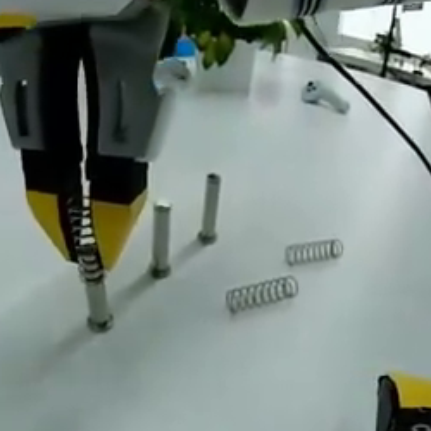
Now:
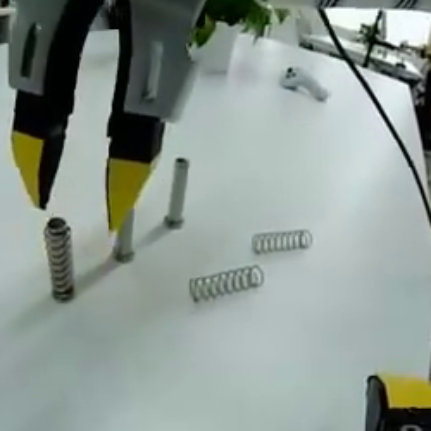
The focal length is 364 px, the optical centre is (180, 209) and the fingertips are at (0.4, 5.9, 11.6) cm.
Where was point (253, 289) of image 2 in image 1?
[288, 299]
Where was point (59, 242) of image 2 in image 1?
[92, 266]
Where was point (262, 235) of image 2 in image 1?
[295, 246]
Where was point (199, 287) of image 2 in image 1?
[235, 298]
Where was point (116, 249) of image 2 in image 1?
[152, 264]
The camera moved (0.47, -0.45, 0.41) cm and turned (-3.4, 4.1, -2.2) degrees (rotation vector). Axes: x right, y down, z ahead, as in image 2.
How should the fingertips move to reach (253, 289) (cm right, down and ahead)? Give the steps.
Match in image 1: (288, 299)
Lens distortion: too large to triangulate
Estimated depth ≈ 25.5 cm
Right of the camera ≈ 5.3 cm
Down from the camera ≈ 5.7 cm
From the fingertips = (right, down, depth) - fingertips = (5.3, 5.7, 25.5) - (0.4, 5.9, 11.6) = (4.9, -0.2, 13.9) cm
Between the fingers? no
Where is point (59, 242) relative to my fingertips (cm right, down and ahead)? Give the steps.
Match in image 1: (92, 266)
Lens distortion: small
With the camera's turn undone = (92, 266) rotated by (3.4, -4.1, 2.2) degrees = (63, 241)
Parallax in x = 63 - 59 = 4 px, too small to triangulate
Estimated depth ≈ 19.6 cm
Right of the camera ≈ -6.8 cm
Down from the camera ≈ 1.8 cm
From the fingertips = (right, down, depth) - fingertips = (-6.8, 1.8, 19.6) - (0.4, 5.9, 11.6) = (-7.2, -4.1, 8.0) cm
Between the fingers? no
